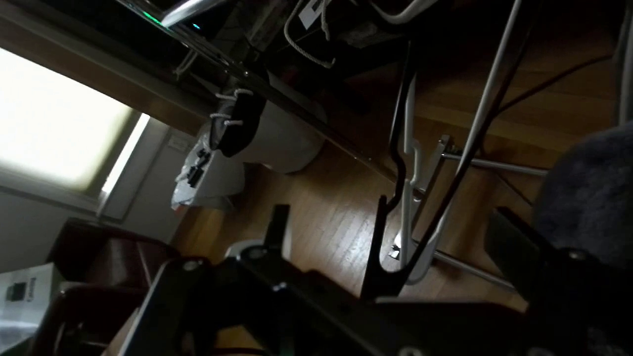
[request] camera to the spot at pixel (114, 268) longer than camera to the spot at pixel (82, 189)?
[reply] No.
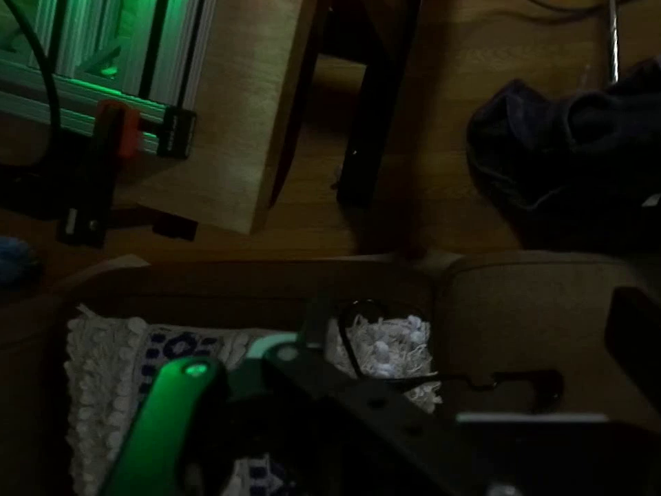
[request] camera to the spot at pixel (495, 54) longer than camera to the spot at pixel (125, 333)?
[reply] Yes.
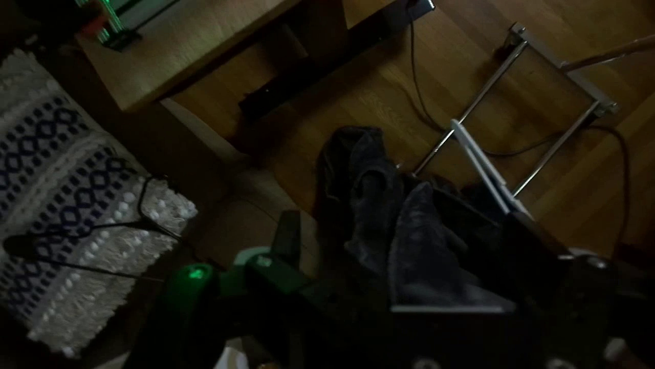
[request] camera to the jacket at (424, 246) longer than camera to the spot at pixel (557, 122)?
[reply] No.
